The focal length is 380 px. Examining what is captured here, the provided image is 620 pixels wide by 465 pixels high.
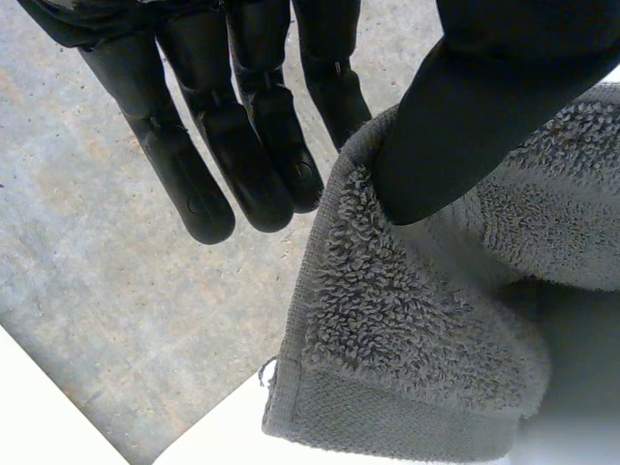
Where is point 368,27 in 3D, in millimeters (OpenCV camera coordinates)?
(101, -367, 666)

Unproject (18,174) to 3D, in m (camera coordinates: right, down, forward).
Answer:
(-0.437, -0.091, 0.564)

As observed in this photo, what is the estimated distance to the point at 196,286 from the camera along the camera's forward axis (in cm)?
61.3

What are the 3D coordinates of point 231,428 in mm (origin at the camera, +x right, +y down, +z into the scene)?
(-105, 253, 496)

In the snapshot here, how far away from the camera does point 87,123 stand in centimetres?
58.1

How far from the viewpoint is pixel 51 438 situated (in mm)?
491

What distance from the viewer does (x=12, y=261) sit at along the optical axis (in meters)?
0.562

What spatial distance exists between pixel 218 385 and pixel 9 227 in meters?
0.398

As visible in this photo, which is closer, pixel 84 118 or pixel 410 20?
pixel 84 118

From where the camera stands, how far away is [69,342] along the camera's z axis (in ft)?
1.896

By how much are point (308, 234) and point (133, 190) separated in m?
0.289

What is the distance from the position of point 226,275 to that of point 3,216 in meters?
0.338

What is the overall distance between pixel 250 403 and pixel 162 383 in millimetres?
170

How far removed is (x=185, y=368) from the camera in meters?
0.610

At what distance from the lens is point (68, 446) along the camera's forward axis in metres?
0.504

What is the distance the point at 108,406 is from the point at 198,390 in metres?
0.136

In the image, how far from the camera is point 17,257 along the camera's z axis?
0.564m

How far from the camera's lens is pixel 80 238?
1.903ft

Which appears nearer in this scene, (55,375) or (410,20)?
(55,375)

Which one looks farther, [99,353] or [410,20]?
[410,20]

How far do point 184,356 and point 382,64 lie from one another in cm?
60.0
